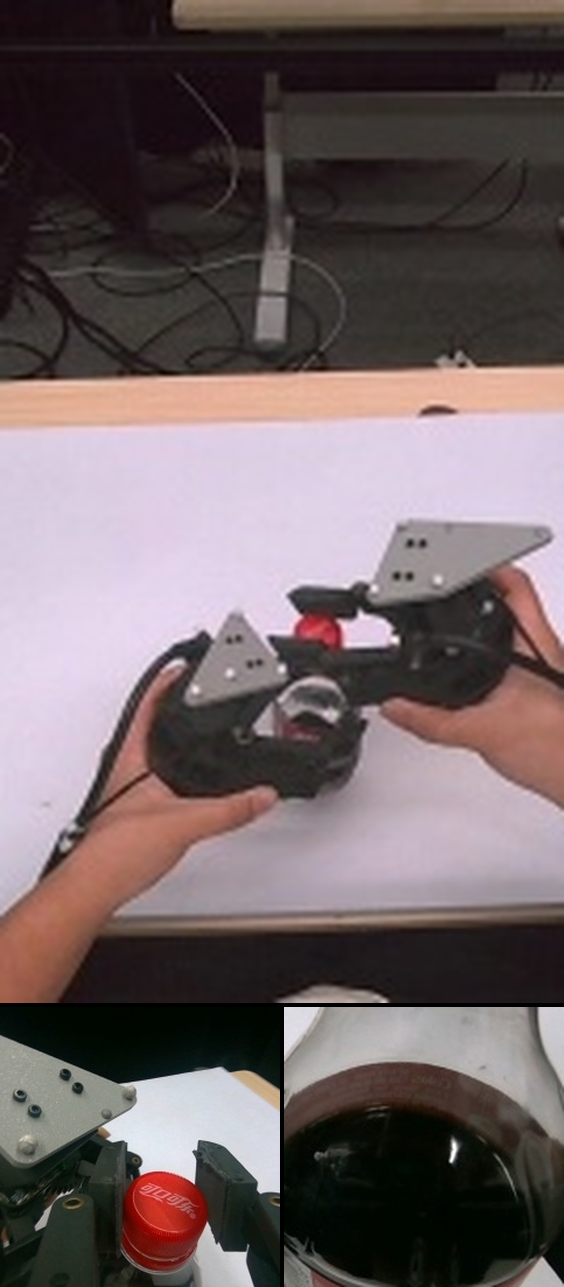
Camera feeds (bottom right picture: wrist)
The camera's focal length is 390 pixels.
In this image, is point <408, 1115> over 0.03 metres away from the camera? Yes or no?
Yes
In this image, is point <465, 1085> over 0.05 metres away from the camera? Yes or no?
Yes
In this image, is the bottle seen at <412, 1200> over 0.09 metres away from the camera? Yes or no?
No
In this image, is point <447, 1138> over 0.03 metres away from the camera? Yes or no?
Yes
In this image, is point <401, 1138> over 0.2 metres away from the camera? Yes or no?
No
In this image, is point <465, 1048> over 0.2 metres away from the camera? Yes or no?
No
